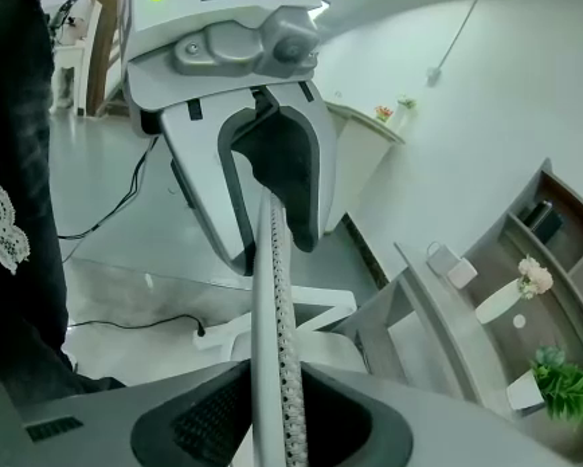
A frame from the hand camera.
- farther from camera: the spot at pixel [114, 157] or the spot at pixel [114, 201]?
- The spot at pixel [114, 157].
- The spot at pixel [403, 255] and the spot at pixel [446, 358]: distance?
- 33.0 cm.
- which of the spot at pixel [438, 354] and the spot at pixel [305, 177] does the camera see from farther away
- The spot at pixel [438, 354].
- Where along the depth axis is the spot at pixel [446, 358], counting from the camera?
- 40.2 cm.
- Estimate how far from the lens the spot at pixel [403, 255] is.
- 60.6 cm.
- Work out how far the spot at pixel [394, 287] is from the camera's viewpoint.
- 67.2 cm.
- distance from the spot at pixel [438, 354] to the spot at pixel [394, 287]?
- 28.0 cm.
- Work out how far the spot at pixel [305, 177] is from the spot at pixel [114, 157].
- 174.5 cm.
